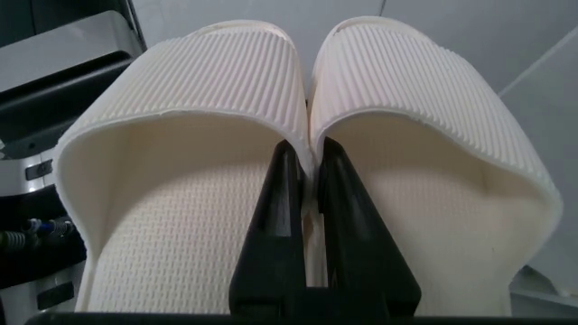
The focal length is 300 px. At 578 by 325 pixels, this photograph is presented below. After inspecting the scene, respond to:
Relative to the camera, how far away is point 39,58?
1.011 ft

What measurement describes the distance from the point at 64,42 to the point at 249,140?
0.960 ft

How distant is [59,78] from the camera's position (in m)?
0.31

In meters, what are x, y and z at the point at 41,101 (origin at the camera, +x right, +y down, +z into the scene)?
(-0.261, -0.062, 0.309)

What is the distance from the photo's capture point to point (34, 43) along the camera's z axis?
0.31 m

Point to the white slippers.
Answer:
(226, 107)

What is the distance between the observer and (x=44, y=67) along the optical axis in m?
0.30

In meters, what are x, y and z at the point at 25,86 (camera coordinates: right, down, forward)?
(-0.271, -0.076, 0.302)

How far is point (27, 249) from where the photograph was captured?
0.28 m

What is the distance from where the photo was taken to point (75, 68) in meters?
0.30

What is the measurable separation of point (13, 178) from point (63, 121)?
0.07 metres

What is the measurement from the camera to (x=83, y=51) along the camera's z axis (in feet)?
0.99

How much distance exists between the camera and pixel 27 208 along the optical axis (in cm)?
28.6
